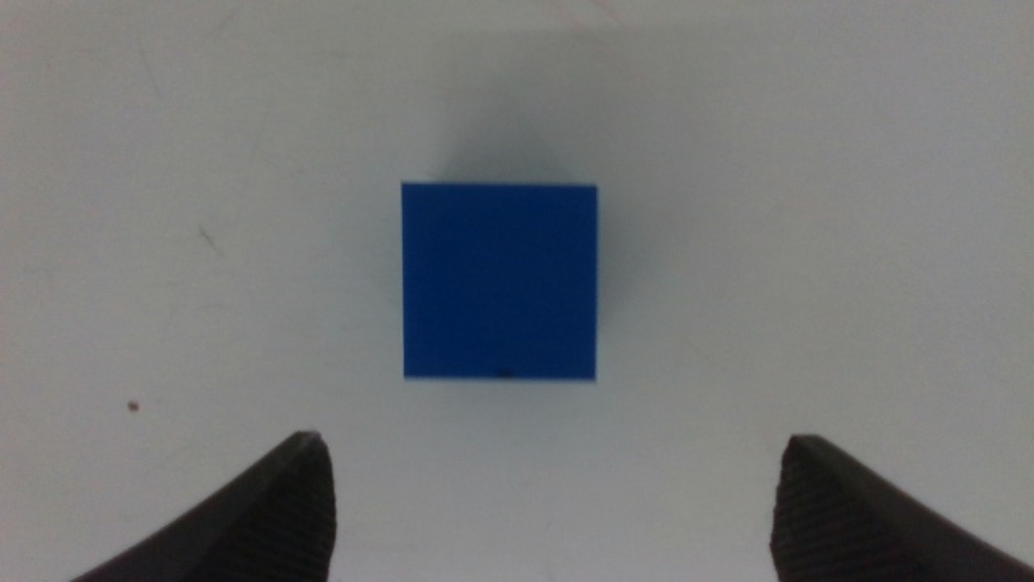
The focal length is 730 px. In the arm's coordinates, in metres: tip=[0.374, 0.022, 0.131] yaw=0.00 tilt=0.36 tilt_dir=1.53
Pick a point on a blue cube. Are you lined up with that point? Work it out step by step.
Blue cube: at (496, 236)
Where the gripper would land: (529, 392)
Error right in the picture ≈ -0.010 m
Error up in the picture ≈ 0.048 m
Picture right, in the arm's axes = (cos(yaw), sin(yaw)) = (cos(0.00), sin(0.00)) = (1.000, 0.000)
Picture up, in the arm's axes = (-sin(yaw), cos(yaw)) = (0.000, 1.000)
Move = error right × picture right + error up × picture up = -0.010 × (1.000, 0.000) + 0.048 × (0.000, 1.000) = (-0.010, 0.048) m
New position = tip + move = (0.374, 0.022) + (-0.010, 0.048) = (0.364, 0.070) m
Length of the move = √((-0.010)² + 0.048²) = 0.049 m
Lined up (within 0.02 m)? 0.049 ≥ 0.02, so no
